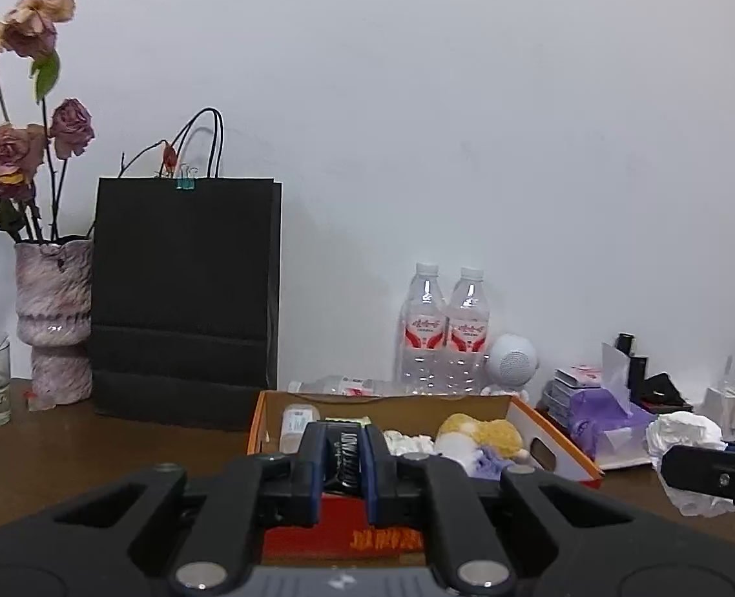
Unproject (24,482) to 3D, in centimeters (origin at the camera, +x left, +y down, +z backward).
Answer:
(36.0, 19.2, -38.5)

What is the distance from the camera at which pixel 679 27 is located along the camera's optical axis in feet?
2.176

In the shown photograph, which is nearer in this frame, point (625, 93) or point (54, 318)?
point (54, 318)

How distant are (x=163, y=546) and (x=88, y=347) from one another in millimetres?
653

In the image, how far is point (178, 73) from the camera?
62.9 centimetres

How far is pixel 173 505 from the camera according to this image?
0.078m

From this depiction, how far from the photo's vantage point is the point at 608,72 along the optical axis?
67.2cm

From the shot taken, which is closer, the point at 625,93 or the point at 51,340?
the point at 51,340

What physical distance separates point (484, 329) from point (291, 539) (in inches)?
16.42

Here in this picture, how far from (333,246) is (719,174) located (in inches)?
29.10

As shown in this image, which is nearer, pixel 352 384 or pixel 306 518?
pixel 306 518

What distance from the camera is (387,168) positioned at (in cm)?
67.8

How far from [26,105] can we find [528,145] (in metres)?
0.817

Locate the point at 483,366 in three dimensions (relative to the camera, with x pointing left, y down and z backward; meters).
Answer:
(-0.170, 0.099, -0.688)

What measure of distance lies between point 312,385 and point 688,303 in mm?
688

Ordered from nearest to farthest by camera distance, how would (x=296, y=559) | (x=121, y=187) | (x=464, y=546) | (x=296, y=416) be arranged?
(x=464, y=546) → (x=296, y=559) → (x=296, y=416) → (x=121, y=187)

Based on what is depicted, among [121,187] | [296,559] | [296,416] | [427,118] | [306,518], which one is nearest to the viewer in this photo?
[306,518]

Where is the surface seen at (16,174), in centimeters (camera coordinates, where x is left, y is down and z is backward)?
(41.3, -15.3, -44.7)

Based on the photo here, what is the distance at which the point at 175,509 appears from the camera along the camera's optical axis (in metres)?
0.078

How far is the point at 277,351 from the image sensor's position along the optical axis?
0.713 m

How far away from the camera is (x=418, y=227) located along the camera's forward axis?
69.5 cm

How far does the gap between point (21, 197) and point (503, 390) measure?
72.1cm

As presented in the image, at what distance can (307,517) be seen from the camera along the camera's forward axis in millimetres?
90
